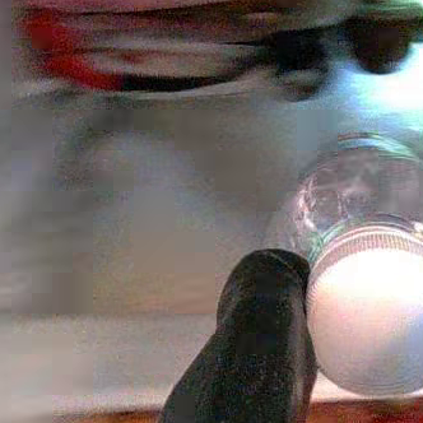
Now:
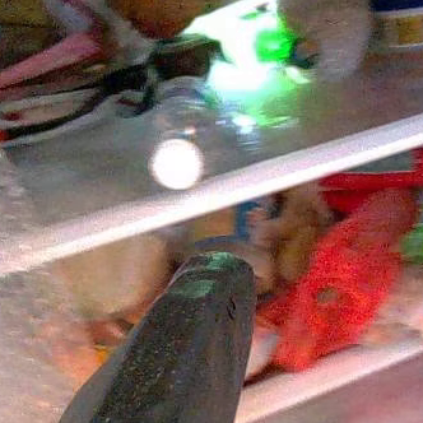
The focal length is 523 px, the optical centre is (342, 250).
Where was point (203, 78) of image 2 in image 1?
[402, 68]
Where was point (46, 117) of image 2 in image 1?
[173, 72]
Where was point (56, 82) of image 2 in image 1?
[201, 24]
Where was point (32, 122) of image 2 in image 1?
[151, 74]
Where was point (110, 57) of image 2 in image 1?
[285, 6]
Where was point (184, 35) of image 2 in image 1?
out of view
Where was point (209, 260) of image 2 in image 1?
on the gripper
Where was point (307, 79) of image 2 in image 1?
out of view
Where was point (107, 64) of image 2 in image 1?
[279, 15]
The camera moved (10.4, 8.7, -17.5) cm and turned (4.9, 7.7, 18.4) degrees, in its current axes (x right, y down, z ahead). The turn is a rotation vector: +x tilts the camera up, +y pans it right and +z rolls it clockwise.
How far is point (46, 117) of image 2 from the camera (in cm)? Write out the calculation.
In image 1: (173, 72)
Lens distortion: small
With the camera's turn undone = (173, 72) rotated by (-4.9, -7.7, -18.4) degrees = (53, 186)
Parallax in y = 186 - 117 = 69 px
Pixels from centre = 186 - 250 = -64 px
Depth = (focal length × move down - pixels from centre × move ahead) / parallax = (523 × 8.7 - (-64) × (-17.5)) / 69 = (4550.1 - 1120) / 69 = 3430.1 / 69 = 49.7 cm
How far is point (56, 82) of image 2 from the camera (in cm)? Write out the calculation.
In image 1: (201, 24)
Lens distortion: small
With the camera's turn undone = (201, 24) rotated by (-4.9, -7.7, -18.4) degrees = (69, 132)
Parallax in y = 132 - 82 = 50 px
Pixels from centre = 132 - 250 = -118 px
Depth = (focal length × move down - pixels from centre × move ahead) / parallax = (523 × 8.7 - (-118) × (-17.5)) / 50 = (4550.1 - 2065) / 50 = 2485.1 / 50 = 49.7 cm
